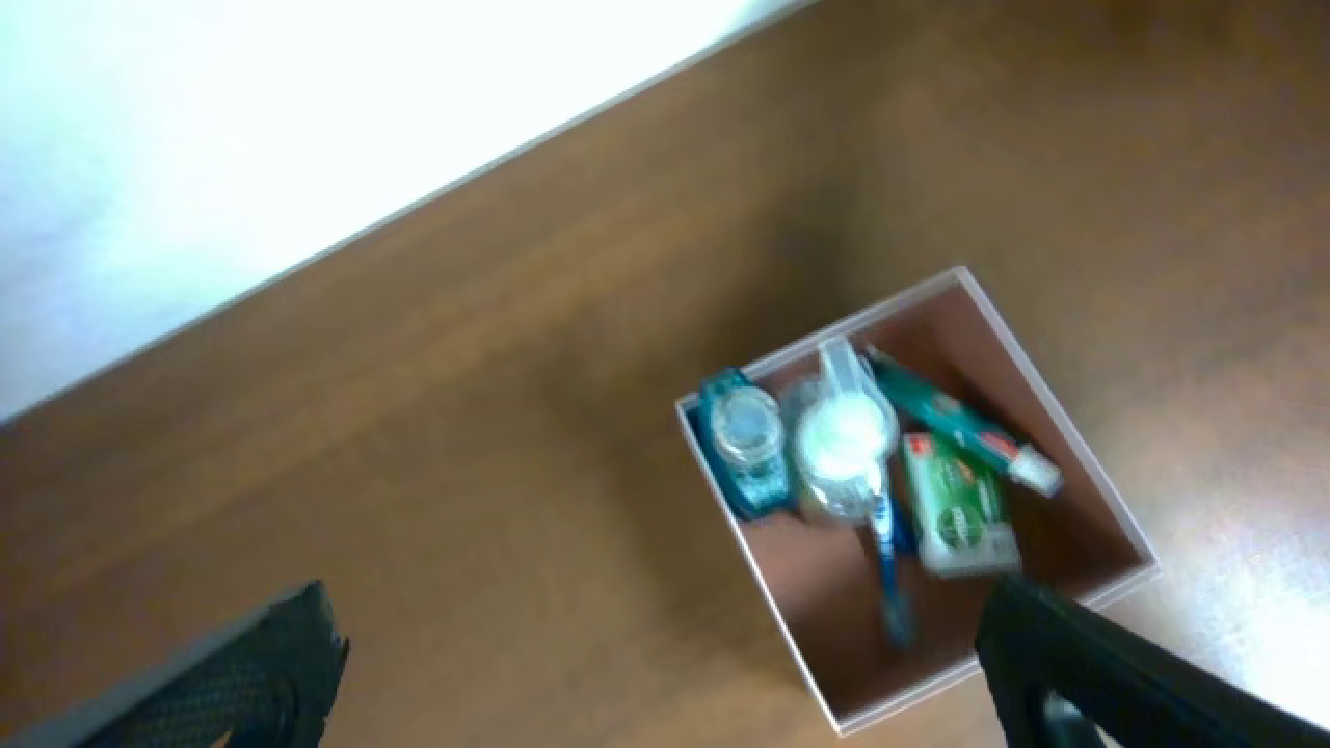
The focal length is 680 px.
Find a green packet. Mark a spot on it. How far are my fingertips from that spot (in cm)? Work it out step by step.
Where the fingertips would meet: at (660, 613), depth: about 9.5 cm
Green packet: at (967, 537), depth: about 41.7 cm
Forward = object depth - fingertip depth = 41.7 - 9.5 = 32.2 cm
Right of the fingertips: about 18.8 cm
Down from the fingertips: about 6.7 cm
Straight-line distance = sqrt(forward^2 + right^2 + down^2) = sqrt(32.2^2 + 18.8^2 + 6.7^2) = 37.9 cm
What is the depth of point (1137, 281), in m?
0.48
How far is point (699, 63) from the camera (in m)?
0.56
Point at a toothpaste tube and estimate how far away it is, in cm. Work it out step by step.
Pixel: (907, 391)
Edges: (871, 369), (1059, 487)
Size in pixels = sqrt((1059 - 871)^2 + (487 - 369)^2) = 222 px
Actual size: about 13.4 cm
Depth = focal length * actual size / size in pixels = 680 * 13.4 / 222 = 41.0 cm
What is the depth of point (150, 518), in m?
0.50
